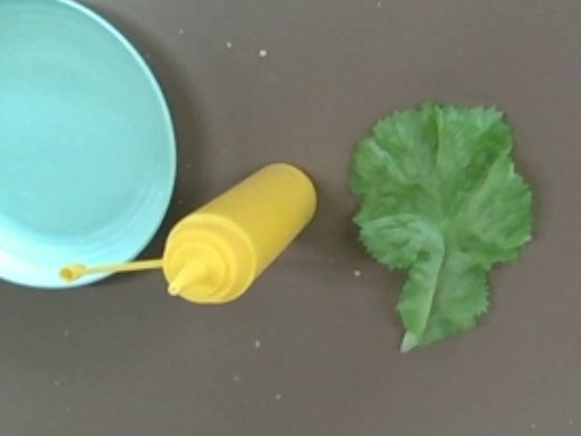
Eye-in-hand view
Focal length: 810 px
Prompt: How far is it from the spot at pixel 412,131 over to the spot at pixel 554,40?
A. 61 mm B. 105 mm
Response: B

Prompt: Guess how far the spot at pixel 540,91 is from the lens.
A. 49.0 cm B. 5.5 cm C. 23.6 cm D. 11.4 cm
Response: A

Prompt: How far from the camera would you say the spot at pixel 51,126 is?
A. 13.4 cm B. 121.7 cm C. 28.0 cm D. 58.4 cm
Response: D

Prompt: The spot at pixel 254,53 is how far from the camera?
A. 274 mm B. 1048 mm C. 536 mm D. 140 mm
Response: C

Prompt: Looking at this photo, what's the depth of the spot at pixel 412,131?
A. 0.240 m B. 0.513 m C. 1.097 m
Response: B

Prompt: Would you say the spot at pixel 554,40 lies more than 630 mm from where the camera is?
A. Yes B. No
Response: B

